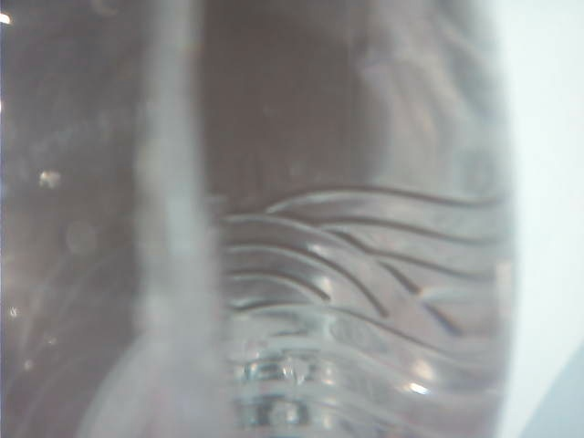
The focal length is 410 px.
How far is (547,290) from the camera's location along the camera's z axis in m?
0.18

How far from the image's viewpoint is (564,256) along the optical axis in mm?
167

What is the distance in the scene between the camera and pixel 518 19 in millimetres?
188

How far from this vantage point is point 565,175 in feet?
0.54

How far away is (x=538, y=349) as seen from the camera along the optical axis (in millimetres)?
185

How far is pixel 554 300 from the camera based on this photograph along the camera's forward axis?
0.17 meters

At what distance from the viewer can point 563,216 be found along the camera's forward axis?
167mm

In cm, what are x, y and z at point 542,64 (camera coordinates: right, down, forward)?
(10.2, -6.6, 17.5)

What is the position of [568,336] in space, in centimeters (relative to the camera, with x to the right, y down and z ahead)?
(10.8, 4.7, 16.8)

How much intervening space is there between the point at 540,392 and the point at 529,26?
161 millimetres

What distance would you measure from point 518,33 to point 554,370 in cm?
14.9

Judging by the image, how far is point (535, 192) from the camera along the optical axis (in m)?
0.18

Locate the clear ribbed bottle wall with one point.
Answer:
(347, 274)
